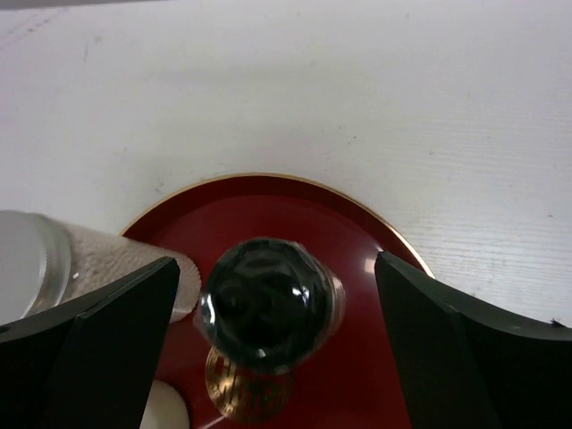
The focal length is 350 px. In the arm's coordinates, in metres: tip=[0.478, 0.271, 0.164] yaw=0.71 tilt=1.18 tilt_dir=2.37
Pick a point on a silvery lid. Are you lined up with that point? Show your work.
Silvery lid: at (34, 245)
Where the gripper would land if it went straight down: (284, 268)
Offset right in the picture ≈ -0.101 m
Offset up in the picture ≈ 0.009 m
Picture right, in the arm's axes = (cos(yaw), sin(yaw)) = (cos(0.71), sin(0.71)) = (0.758, 0.652)
Picture up, in the arm's axes = (-sin(yaw), cos(yaw)) = (-0.652, 0.758)
Move = offset right × picture right + offset up × picture up = -0.101 × (0.758, 0.652) + 0.009 × (-0.652, 0.758) = (-0.082, -0.059) m
New position = tip + move = (0.478, 0.271) + (-0.082, -0.059) = (0.396, 0.212) m
Distance to move = √((-0.082)² + (-0.059)²) = 0.101 m
Lined up (within 0.02 m)? 0.101 ≥ 0.02, so no
